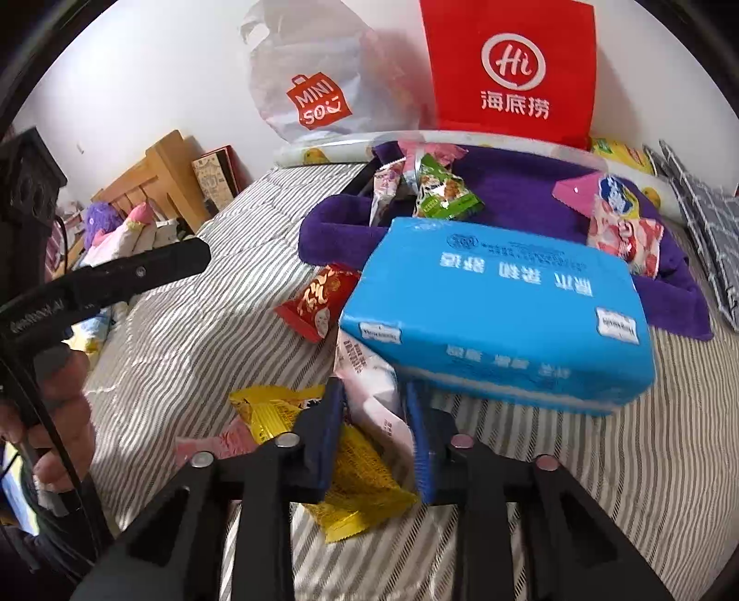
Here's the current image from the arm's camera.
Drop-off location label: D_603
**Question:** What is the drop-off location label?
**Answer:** It is D_603.

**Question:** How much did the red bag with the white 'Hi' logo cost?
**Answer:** The photo doesn't show what the red bag cost, so I can't tell.

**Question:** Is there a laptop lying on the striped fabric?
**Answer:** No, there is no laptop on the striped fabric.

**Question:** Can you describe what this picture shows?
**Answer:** A black gripper reaches over a striped bed covering scattered with colourful snack packets, a blue package and a purple cloth, with a red bag and a white bag behind them and a hand holding a black device on the left.

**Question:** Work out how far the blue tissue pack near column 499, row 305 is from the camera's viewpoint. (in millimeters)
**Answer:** 114 mm

